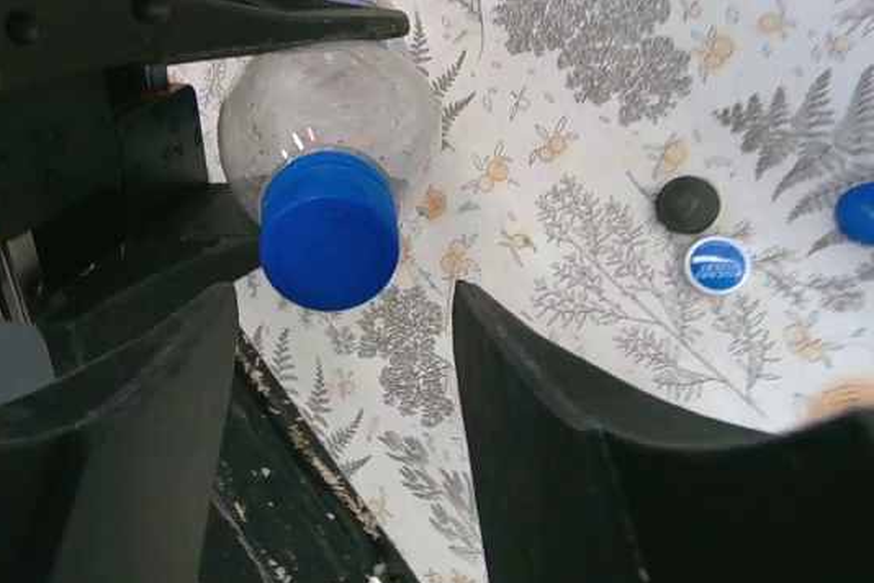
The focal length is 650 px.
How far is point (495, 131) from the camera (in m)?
0.38
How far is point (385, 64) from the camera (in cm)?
17.8
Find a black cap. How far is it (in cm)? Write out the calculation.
Location: (686, 203)
Edge pixels: (687, 176), (687, 233)
Size in pixels = 233 − 176 = 57 px
Physical size ≈ 2.9 cm
Depth = focal length × physical size ÷ size in pixels = 650 × 2.9 ÷ 57 = 33.1 cm
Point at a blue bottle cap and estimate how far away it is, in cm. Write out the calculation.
Location: (329, 244)
Edge pixels: (329, 151), (329, 310)
Size in pixels = 310 − 151 = 159 px
Physical size ≈ 3.4 cm
Depth = focal length × physical size ÷ size in pixels = 650 × 3.4 ÷ 159 = 13.9 cm
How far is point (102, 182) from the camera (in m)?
0.19
